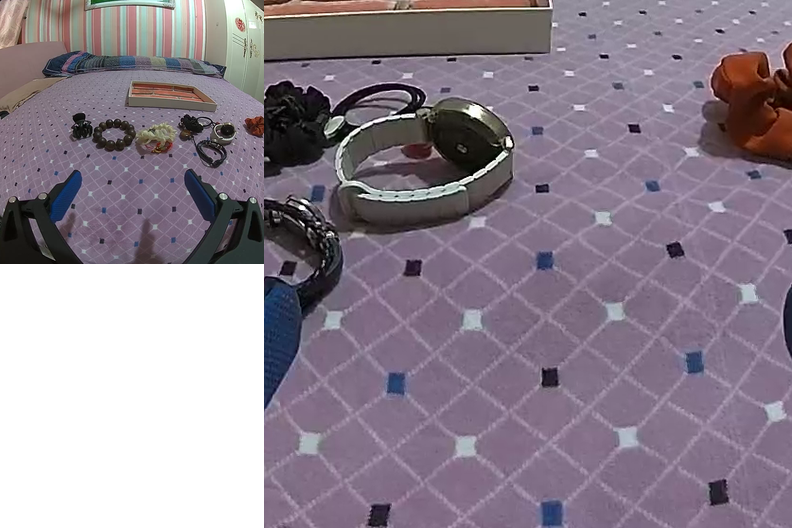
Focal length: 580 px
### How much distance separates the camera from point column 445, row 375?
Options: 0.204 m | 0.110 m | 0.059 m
0.204 m

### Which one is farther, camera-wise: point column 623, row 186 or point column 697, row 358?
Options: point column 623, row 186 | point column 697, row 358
point column 623, row 186

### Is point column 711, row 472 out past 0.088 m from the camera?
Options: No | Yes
Yes

